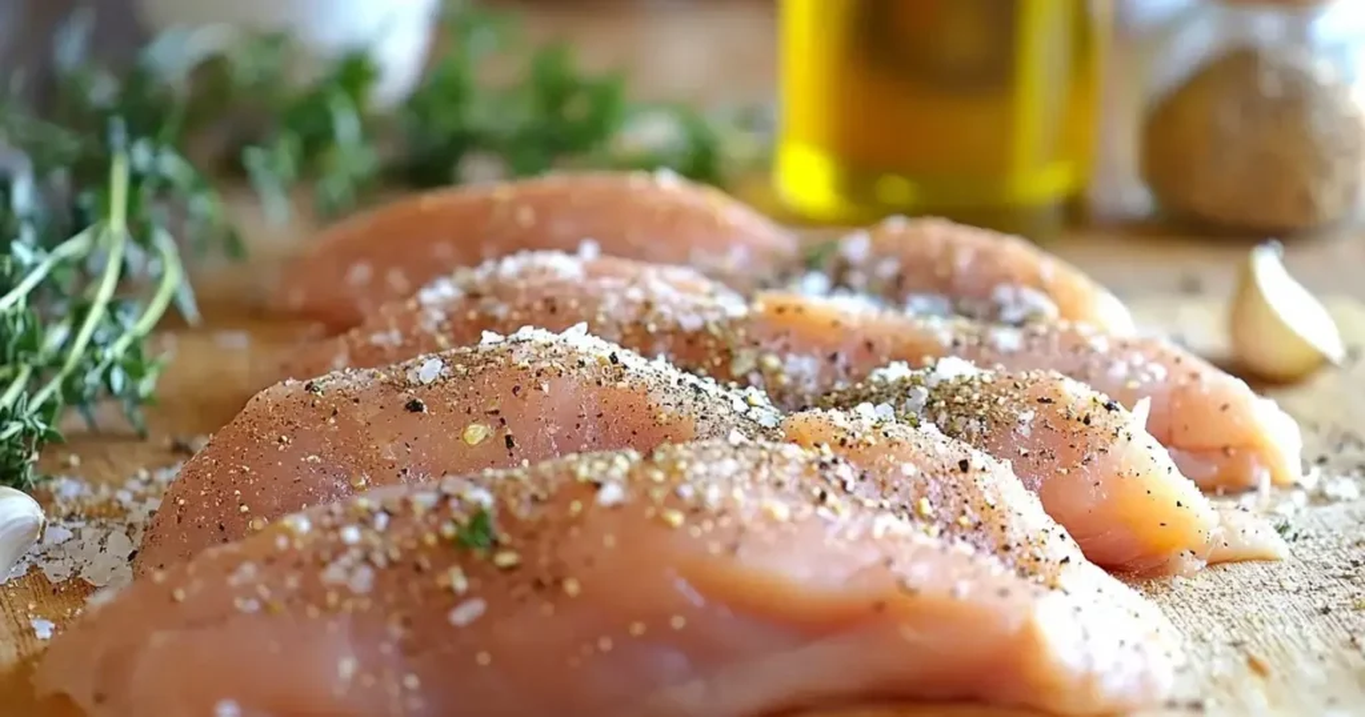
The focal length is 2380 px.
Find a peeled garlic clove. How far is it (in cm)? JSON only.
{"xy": [1280, 321], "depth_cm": 48.6}
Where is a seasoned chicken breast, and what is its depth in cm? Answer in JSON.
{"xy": [627, 596], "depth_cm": 36.1}
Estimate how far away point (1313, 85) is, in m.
0.560
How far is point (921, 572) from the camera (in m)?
0.366
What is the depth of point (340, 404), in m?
0.403
